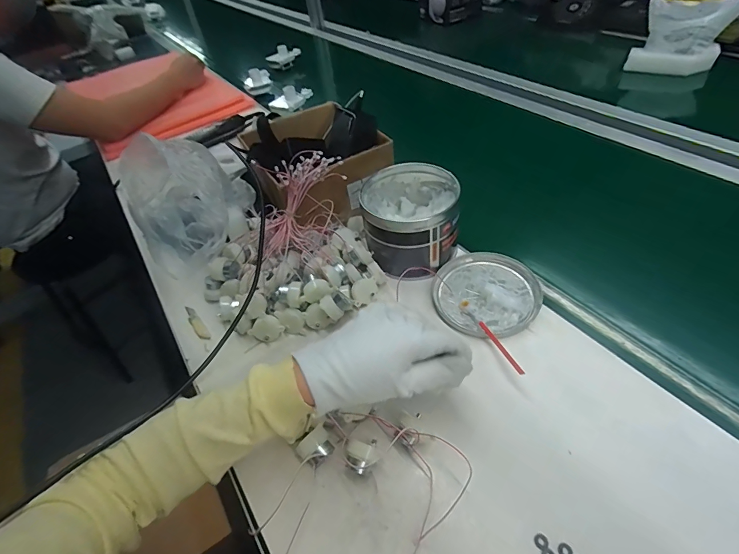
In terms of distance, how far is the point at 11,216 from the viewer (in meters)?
0.96

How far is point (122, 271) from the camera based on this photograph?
1388mm

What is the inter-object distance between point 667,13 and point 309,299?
1.00m

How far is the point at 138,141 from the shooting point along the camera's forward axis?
0.55 m

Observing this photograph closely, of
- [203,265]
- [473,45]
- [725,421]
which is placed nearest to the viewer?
[725,421]

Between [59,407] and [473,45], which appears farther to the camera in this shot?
[59,407]

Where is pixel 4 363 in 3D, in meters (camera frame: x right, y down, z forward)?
(-1.376, 0.328, 1.464)

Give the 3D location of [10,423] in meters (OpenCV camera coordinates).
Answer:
(-1.401, 0.573, 1.516)

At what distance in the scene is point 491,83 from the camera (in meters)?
0.91

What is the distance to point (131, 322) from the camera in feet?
4.17

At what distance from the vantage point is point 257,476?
38.1 cm

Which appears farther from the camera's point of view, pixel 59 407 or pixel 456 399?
pixel 59 407

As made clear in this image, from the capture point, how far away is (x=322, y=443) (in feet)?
1.20

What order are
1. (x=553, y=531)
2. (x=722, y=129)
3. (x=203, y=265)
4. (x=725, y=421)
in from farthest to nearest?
(x=722, y=129)
(x=203, y=265)
(x=725, y=421)
(x=553, y=531)

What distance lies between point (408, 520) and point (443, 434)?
0.08 meters

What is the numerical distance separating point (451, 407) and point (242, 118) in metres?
0.80

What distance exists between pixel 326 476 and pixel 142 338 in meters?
1.17

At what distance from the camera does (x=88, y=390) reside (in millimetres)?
1632

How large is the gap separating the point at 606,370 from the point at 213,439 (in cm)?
39.0

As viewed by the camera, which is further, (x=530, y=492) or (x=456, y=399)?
(x=456, y=399)

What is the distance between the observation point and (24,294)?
1379 mm

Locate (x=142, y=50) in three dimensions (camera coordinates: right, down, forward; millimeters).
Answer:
(-973, -974, 1649)

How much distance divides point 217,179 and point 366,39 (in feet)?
3.44
